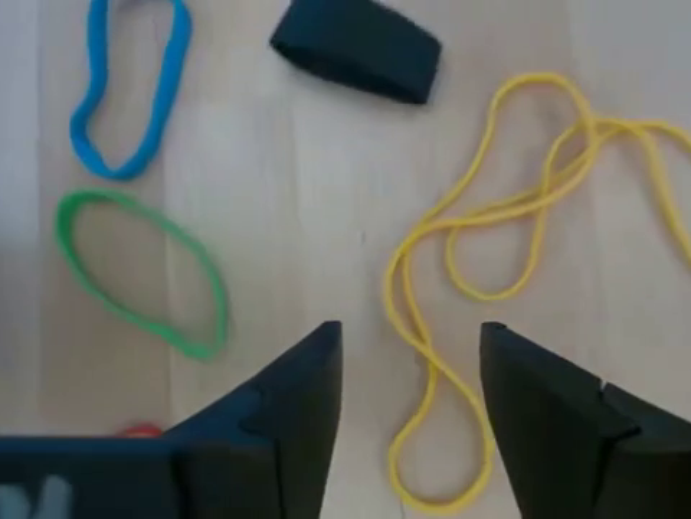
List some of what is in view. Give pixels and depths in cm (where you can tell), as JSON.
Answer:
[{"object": "small black block", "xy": [356, 46], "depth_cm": 14.0}, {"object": "yellow rubber band", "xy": [542, 216]}, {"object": "green band", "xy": [146, 274]}, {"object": "blue band", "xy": [127, 87]}]

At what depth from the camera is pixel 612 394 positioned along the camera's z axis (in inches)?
2.68

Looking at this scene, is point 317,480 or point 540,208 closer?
point 317,480

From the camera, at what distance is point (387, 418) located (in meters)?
0.143

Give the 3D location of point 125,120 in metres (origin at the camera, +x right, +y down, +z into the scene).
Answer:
(-0.078, -0.050, 0.171)

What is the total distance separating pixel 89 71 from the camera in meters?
0.172

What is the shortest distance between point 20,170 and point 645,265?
0.708ft

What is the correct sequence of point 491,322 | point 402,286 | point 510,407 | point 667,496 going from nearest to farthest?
point 667,496
point 510,407
point 491,322
point 402,286

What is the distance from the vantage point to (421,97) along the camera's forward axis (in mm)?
144

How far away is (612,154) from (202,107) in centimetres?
13.6

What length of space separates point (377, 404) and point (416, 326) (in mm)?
27

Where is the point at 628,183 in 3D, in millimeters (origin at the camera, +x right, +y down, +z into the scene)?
(85, -23, 135)

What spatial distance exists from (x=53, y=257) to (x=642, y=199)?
0.648 ft

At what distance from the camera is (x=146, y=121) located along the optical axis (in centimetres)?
16.9

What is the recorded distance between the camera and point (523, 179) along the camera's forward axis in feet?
0.464

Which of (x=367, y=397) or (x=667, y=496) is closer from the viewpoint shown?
(x=667, y=496)

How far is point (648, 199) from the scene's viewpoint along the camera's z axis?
0.134 meters

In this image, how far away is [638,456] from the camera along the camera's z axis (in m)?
0.052
